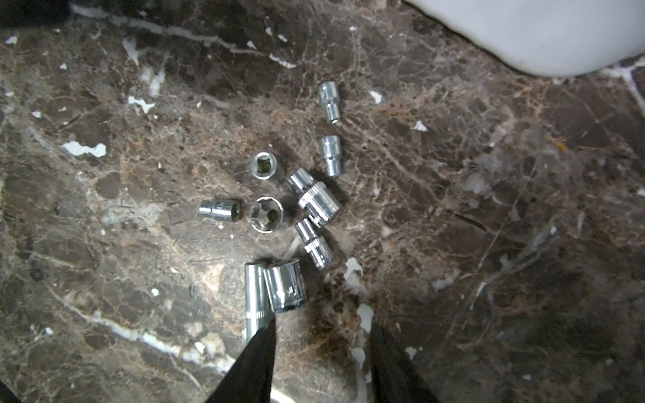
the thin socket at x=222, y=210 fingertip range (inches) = 2.9
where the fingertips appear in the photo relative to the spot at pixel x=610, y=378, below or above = above
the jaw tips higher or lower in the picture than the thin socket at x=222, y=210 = lower
